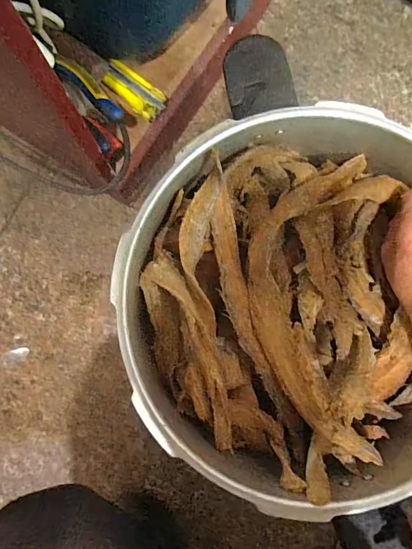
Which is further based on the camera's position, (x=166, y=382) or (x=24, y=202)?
(x=24, y=202)

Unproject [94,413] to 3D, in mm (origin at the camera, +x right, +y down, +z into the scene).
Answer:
(-151, 189, 539)

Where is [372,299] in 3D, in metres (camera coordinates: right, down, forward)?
(0.180, 0.027, 0.429)

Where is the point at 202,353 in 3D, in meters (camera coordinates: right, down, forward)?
(-0.003, 0.074, 0.372)

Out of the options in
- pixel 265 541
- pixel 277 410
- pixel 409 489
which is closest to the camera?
pixel 409 489

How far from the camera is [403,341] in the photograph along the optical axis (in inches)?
15.20

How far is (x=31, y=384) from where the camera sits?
21.21 inches

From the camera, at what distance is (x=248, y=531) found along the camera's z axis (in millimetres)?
532

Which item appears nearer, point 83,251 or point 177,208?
point 177,208

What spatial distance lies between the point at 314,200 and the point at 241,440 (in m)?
0.251

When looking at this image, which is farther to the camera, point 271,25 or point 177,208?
point 271,25

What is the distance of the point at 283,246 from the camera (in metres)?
0.435

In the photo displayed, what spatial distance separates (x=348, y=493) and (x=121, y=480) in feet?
1.063

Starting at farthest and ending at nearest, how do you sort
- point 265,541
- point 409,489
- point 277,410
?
1. point 265,541
2. point 277,410
3. point 409,489

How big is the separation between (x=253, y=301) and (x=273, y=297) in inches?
0.91

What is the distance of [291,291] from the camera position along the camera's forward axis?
43.6cm

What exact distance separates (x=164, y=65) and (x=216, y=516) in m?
0.582

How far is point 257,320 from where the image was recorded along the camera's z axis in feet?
1.360

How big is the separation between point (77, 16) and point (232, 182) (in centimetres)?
24.3

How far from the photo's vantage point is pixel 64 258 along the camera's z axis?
551 millimetres

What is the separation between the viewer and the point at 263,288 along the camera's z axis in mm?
407

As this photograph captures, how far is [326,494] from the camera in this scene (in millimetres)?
317

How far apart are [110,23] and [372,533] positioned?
0.565 m
